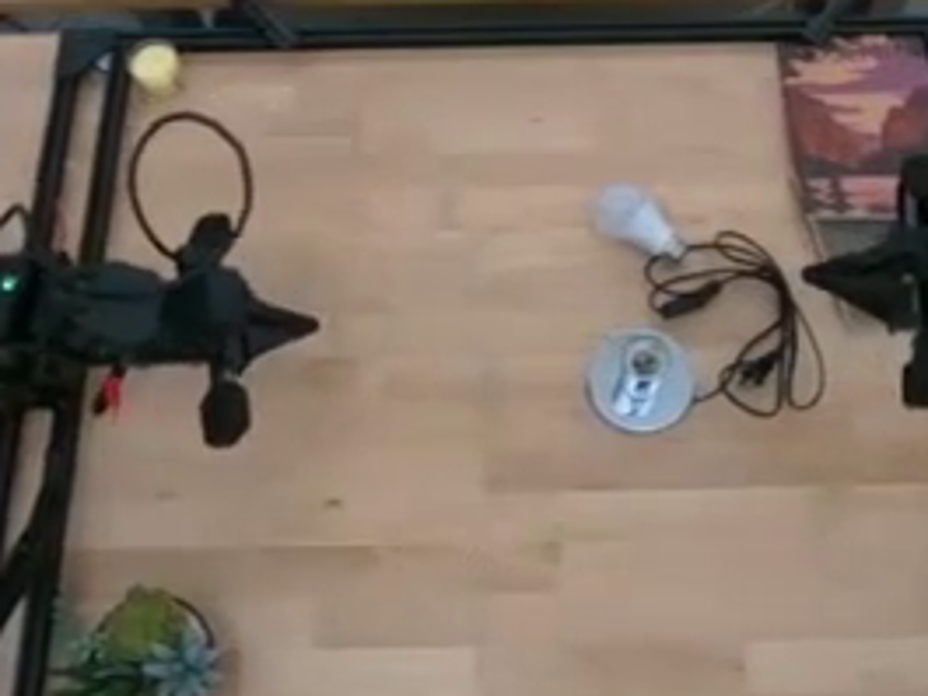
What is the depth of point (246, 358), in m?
0.900
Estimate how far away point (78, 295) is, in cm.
78.2
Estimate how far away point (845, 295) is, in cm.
84.7
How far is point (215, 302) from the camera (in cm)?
84.2
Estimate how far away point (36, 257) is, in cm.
84.3
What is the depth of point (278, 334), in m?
0.931
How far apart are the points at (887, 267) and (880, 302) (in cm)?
2.7
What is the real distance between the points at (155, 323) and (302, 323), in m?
0.128
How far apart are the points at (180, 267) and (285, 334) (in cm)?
11.3
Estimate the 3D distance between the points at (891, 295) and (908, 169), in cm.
10.4
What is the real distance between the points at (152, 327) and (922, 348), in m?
0.575
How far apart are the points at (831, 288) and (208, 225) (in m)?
0.505
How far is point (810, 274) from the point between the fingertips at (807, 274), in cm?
0.7
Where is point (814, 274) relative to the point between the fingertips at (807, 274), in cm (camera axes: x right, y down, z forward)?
0.3, -0.1, -0.8
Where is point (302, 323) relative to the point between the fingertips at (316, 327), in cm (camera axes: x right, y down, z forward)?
-1.0, -0.4, -1.2
